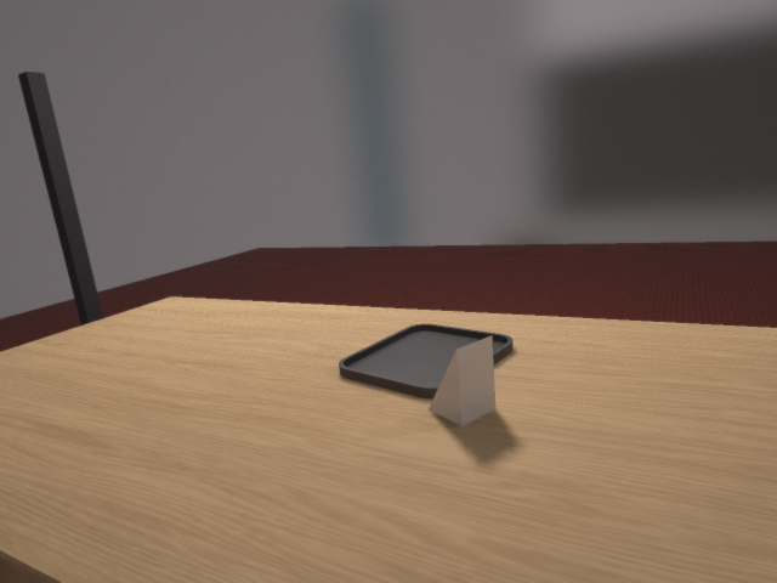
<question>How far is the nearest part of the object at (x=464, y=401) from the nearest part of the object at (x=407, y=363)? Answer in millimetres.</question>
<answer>approx. 7 millimeters</answer>
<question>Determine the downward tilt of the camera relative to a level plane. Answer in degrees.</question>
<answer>approx. 14 deg</answer>
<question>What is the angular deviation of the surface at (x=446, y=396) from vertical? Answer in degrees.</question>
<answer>approx. 0 deg</answer>
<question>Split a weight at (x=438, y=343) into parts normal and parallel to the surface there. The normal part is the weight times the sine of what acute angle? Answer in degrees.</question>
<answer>approx. 90 deg</answer>
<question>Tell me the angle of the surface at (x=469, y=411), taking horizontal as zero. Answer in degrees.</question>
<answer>approx. 90 deg</answer>
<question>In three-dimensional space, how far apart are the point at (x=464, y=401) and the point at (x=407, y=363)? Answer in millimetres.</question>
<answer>approx. 161 millimeters</answer>
